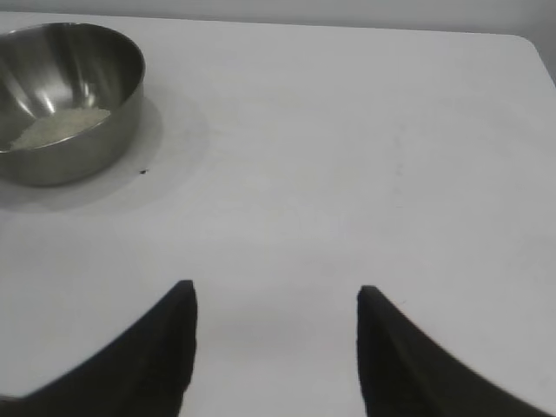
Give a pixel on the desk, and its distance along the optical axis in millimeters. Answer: (365,156), 439 millimetres
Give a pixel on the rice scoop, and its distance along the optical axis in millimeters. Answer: I can't tell, because I don't see any rice scoop.
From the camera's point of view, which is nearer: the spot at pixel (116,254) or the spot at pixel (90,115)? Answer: Looking at the spot at pixel (116,254) and the spot at pixel (90,115), the camera sits closer to the spot at pixel (116,254).
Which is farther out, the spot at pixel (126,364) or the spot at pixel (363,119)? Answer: Of the spot at pixel (126,364) and the spot at pixel (363,119), the camera is farther from the spot at pixel (363,119).
